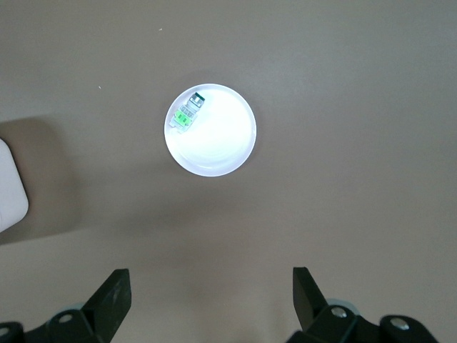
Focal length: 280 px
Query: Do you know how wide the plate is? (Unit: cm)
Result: The plate: about 18.4 cm.
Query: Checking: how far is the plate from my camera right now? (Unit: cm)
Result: Maybe 57.6 cm.
